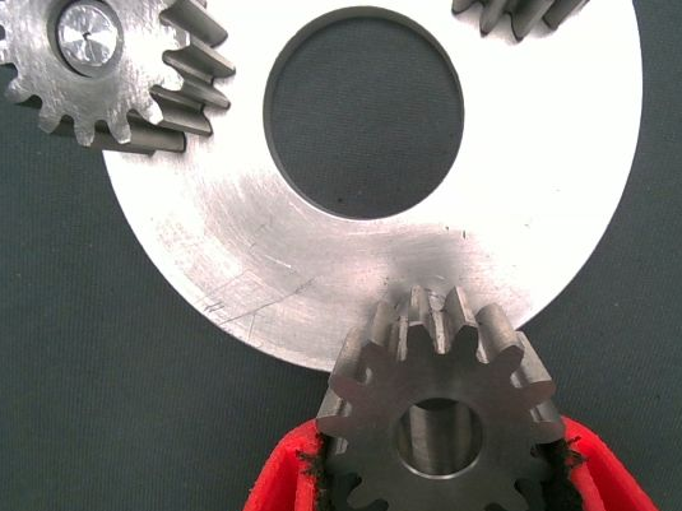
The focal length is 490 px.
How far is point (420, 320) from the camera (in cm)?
8.1
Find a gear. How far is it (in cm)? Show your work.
Location: (448, 388)
Opposite edges: (334, 371), (542, 459)
Span in pixels = √((542 − 334)² + (459 − 371)²) = 226 px
Real span ≈ 3.8 cm
Distance = focal length × real span ÷ span in pixels = 490 × 3.8 ÷ 226 = 8.2 cm
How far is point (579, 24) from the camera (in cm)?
11.9
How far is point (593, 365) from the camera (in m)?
0.145
